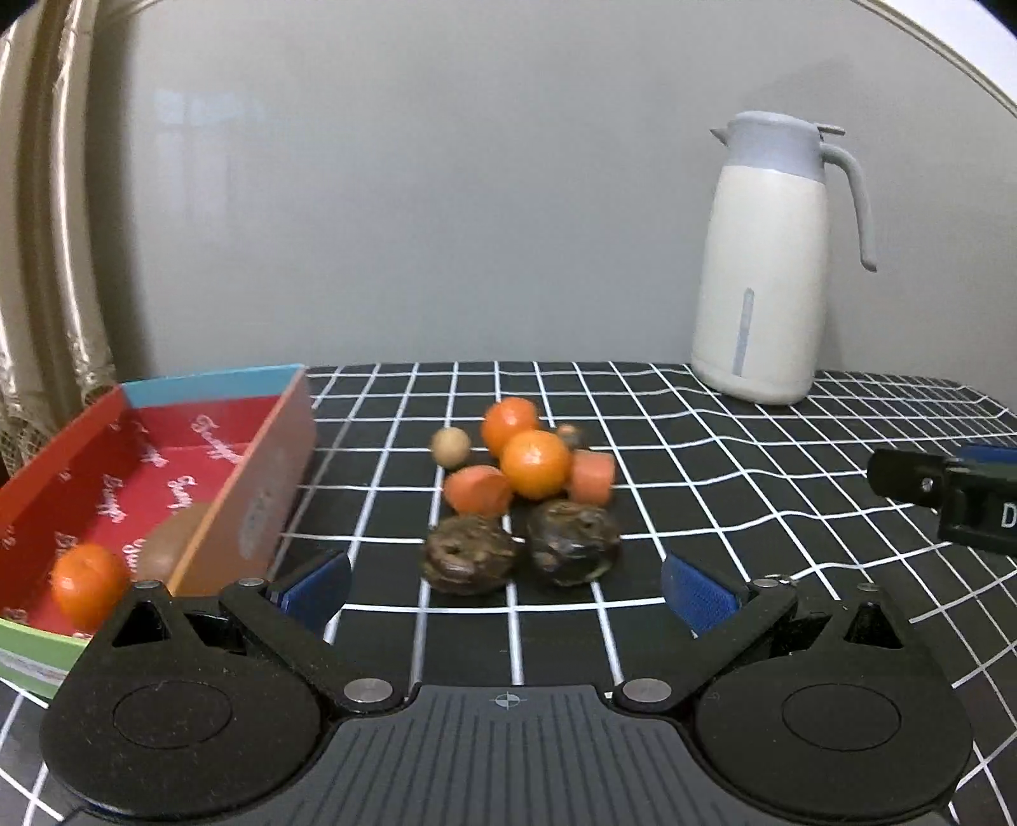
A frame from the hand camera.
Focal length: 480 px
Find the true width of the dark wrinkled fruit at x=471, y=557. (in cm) approx. 4.0 cm
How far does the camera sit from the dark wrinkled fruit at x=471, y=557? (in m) approx. 0.192 m
